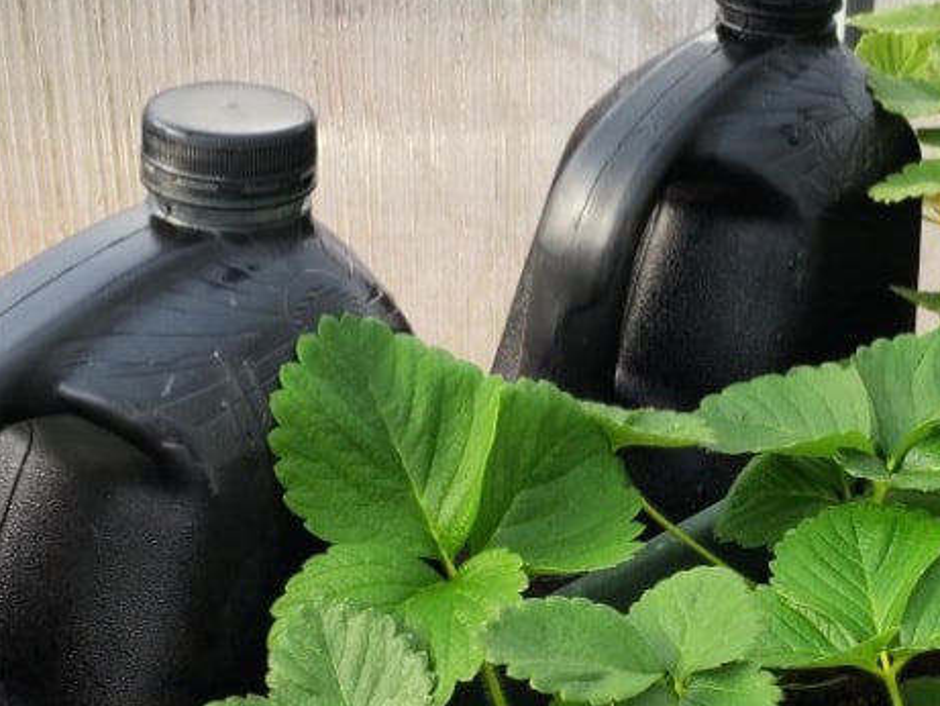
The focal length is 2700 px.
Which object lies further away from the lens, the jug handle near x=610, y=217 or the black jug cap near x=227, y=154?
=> the jug handle
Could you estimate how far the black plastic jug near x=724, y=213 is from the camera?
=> 80.3 cm
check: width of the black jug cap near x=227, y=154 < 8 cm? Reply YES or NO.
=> YES
